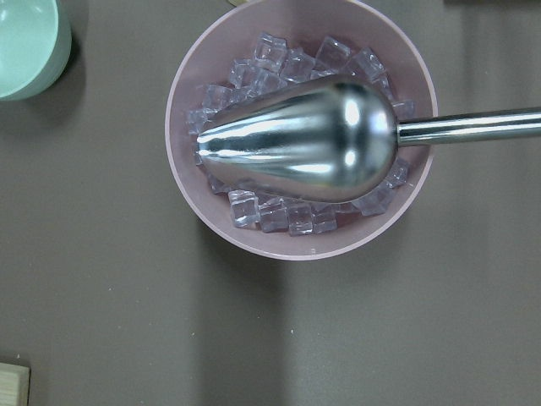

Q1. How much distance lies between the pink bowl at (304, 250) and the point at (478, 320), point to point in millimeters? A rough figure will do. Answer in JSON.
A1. {"estimate_mm": 190}

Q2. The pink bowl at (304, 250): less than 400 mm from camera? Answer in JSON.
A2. {"estimate": true}

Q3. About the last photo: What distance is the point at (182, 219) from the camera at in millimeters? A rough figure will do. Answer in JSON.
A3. {"estimate_mm": 394}

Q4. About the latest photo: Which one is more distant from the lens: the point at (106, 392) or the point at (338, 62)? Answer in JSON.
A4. {"estimate": "point at (106, 392)"}

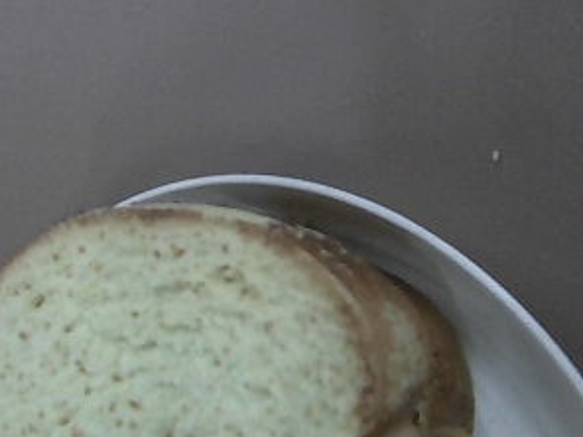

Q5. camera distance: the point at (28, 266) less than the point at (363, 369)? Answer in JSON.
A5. {"estimate": false}

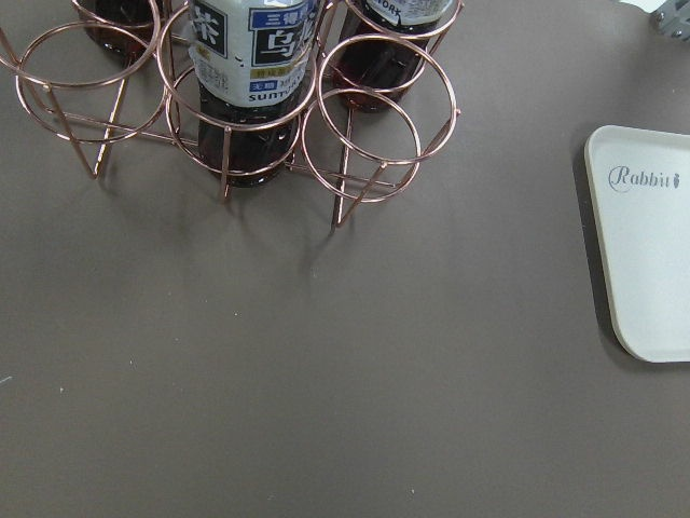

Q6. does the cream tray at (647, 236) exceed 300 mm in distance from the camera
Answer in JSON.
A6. {"estimate": true}

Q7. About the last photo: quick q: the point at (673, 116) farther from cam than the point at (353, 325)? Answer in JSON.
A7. {"estimate": true}

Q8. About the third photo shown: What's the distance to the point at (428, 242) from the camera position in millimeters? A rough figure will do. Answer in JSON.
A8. {"estimate_mm": 408}

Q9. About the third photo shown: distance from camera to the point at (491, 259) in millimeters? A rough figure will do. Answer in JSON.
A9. {"estimate_mm": 419}

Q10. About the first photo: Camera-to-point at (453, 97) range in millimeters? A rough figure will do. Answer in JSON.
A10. {"estimate_mm": 367}

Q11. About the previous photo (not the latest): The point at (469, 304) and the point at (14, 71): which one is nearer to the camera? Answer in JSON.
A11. {"estimate": "point at (469, 304)"}

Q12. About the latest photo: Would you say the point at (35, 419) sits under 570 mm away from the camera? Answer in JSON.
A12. {"estimate": true}

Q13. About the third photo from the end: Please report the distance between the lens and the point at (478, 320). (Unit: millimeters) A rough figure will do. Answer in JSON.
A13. {"estimate_mm": 358}

